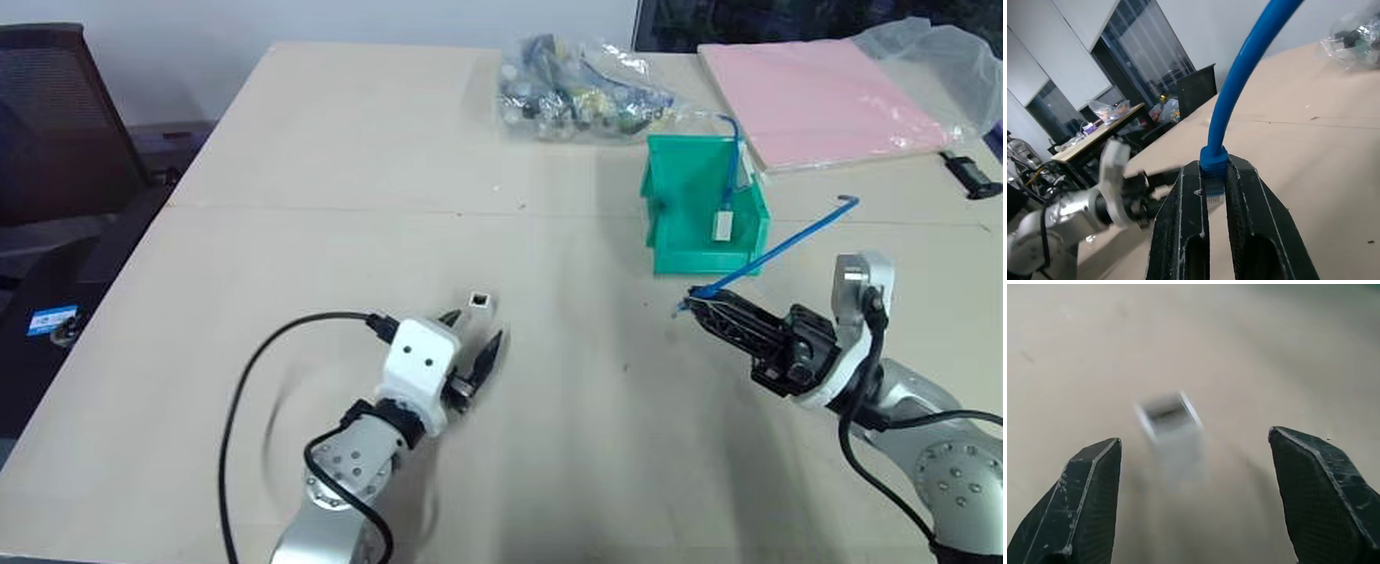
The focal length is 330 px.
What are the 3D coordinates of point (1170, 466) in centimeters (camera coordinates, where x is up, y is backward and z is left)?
(-1.7, -13.0, 0.9)

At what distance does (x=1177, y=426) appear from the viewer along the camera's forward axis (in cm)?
11.8

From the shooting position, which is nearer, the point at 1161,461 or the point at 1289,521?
the point at 1289,521

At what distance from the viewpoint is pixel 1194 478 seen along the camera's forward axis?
128mm

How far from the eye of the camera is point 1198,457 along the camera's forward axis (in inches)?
5.16

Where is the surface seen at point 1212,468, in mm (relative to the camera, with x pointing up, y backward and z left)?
(-18, -131, -7)

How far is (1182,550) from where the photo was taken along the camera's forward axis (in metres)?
0.105

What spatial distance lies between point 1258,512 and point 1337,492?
47 millimetres

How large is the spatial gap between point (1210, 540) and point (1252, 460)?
1.53 inches

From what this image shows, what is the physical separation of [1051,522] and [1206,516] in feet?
0.207

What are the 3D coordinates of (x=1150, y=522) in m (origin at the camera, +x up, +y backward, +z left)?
(-0.035, -0.115, 0.015)

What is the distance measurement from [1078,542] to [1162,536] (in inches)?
2.11

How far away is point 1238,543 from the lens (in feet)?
0.336

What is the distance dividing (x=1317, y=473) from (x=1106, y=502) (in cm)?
5.1

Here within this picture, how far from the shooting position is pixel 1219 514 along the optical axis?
0.376 feet

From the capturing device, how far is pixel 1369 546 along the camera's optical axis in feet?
0.195

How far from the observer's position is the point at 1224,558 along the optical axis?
99 mm

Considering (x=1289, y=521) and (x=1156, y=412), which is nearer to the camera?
(x=1289, y=521)

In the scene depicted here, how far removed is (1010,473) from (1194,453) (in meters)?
0.082

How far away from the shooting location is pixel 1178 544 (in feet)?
0.351
